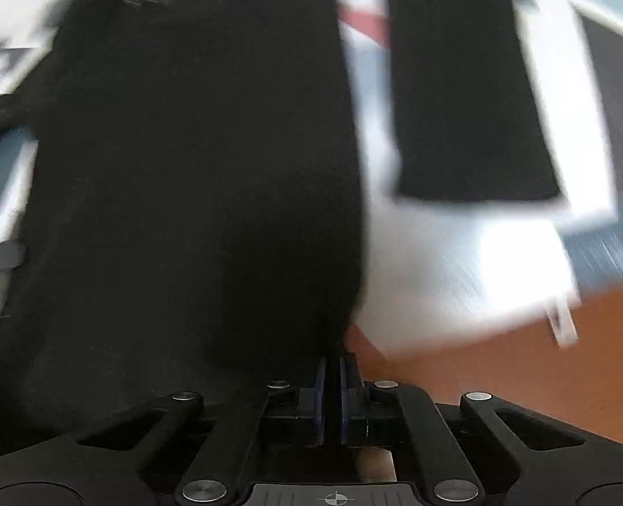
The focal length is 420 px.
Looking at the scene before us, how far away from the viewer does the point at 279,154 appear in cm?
21.2

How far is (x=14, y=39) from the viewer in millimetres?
492

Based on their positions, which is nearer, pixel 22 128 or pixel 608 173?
pixel 608 173

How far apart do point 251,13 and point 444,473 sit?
0.943ft

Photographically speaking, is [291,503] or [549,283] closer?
[291,503]

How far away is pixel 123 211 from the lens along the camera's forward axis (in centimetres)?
23.4

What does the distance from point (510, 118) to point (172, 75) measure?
211 mm

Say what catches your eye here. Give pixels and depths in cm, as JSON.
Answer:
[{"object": "flat sleeve", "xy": [460, 83], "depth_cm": 21.1}]

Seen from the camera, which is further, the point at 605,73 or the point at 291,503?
the point at 605,73

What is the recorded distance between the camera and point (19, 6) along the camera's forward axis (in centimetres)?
49.7

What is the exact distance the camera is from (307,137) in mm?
217

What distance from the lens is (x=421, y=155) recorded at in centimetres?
20.3

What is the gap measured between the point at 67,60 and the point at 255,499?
1.403 ft

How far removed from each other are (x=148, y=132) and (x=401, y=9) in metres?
0.181

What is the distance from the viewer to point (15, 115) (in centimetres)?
35.7

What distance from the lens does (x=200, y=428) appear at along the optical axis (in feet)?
0.271

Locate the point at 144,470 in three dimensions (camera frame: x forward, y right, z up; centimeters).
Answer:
(6.2, -2.9, -3.6)

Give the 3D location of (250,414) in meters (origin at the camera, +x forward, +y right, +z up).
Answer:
(0.082, -0.013, -0.032)
